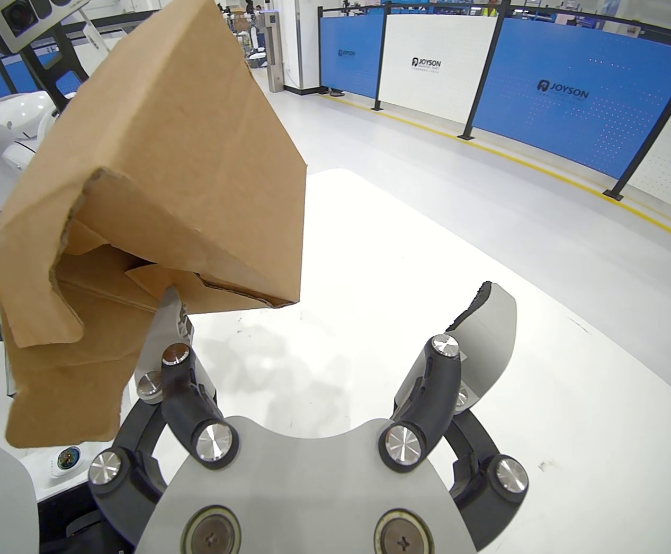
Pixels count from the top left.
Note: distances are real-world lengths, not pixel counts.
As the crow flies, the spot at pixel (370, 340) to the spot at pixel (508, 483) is 29.0 cm.
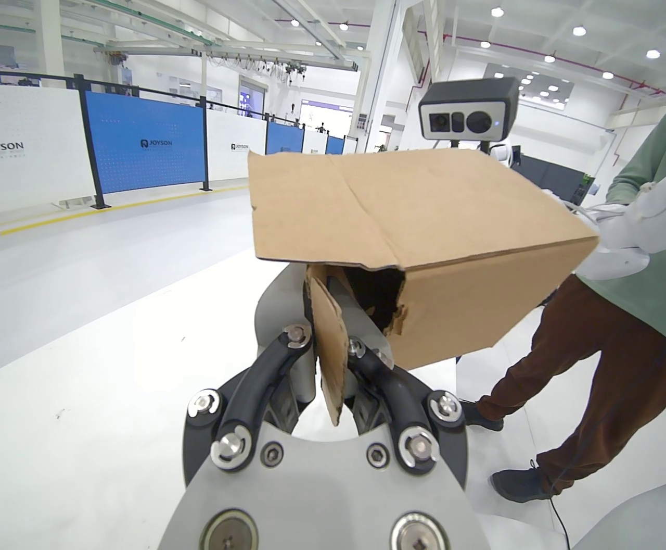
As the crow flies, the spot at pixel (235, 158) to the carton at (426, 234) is 415.2 cm.
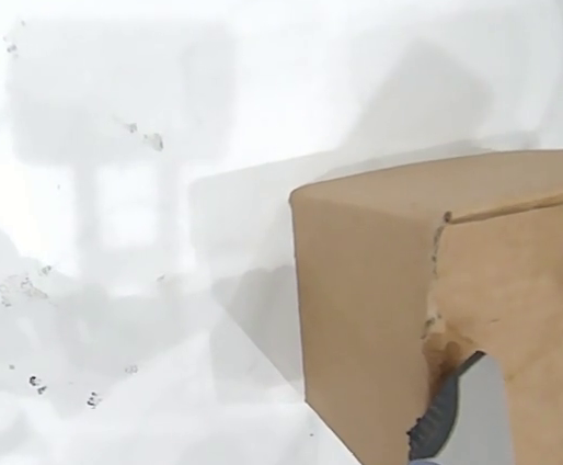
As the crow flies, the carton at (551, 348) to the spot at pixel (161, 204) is 11.2 cm.
